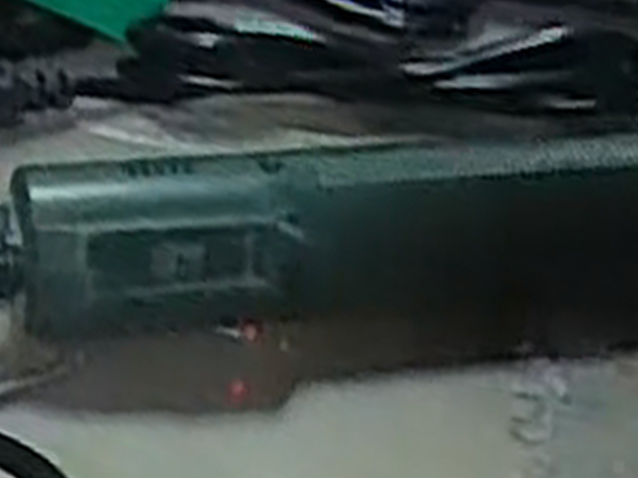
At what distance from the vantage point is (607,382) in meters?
0.401

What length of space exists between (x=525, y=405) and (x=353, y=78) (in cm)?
14.5

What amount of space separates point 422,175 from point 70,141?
0.427 feet

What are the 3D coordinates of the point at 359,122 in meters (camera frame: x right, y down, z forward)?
(0.012, -0.035, 0.504)

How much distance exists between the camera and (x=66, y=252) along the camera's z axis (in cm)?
37.2

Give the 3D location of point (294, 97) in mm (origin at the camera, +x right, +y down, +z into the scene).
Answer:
(-7, -42, 500)

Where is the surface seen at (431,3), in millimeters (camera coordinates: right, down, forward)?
(37, -78, 560)

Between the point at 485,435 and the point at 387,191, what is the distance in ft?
0.197

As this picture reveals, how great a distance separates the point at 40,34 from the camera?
1.739ft

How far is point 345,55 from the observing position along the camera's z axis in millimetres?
501

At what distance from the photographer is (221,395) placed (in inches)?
15.33

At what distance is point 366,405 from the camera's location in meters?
0.389

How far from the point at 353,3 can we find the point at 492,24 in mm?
47

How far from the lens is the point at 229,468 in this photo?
36.5cm

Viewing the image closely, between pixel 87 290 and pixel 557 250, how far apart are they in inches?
4.68

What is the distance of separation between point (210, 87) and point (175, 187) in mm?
115

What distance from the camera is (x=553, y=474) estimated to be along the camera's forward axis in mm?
373

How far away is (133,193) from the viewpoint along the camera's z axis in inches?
15.16
